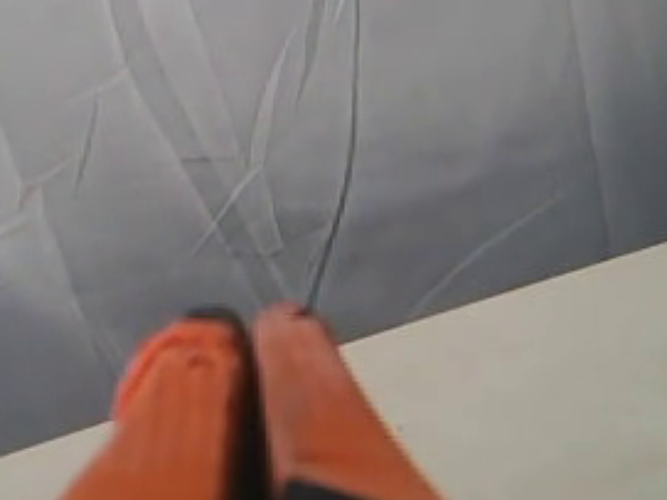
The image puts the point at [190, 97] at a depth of 83.7 centimeters.
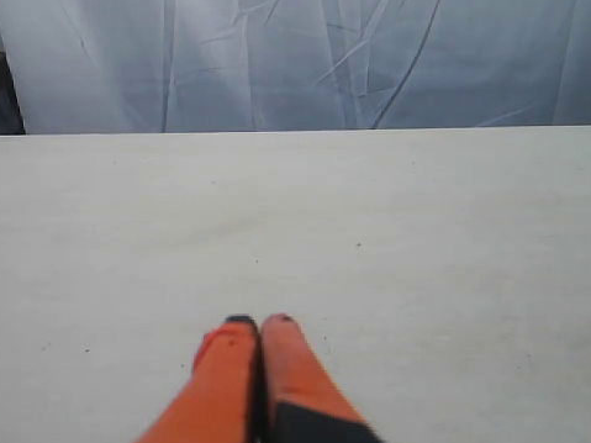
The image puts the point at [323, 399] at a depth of 8.8 centimeters.
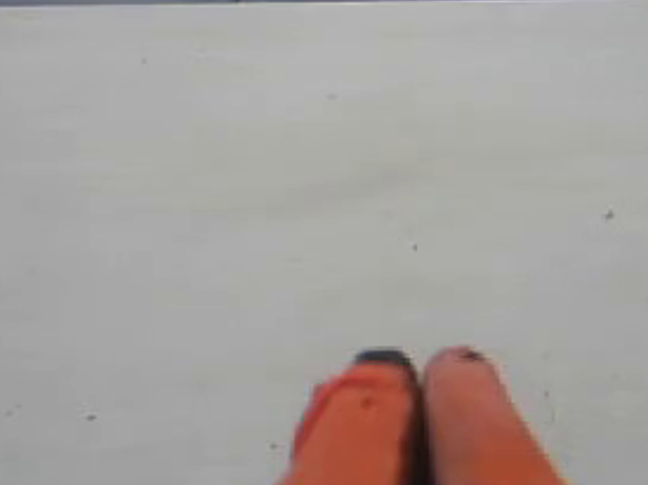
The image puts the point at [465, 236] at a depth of 48.2 centimeters.
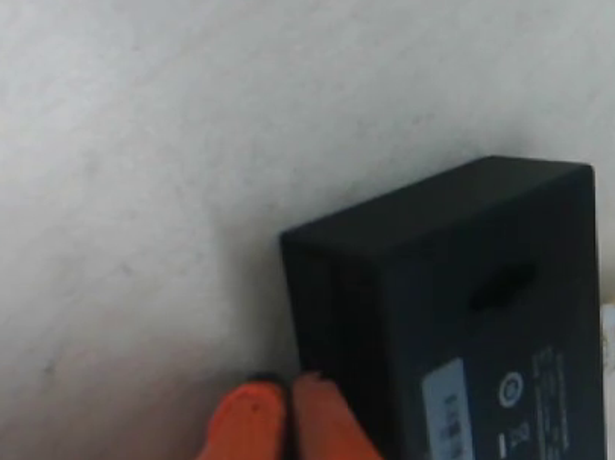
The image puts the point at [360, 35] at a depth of 13.4 centimeters.
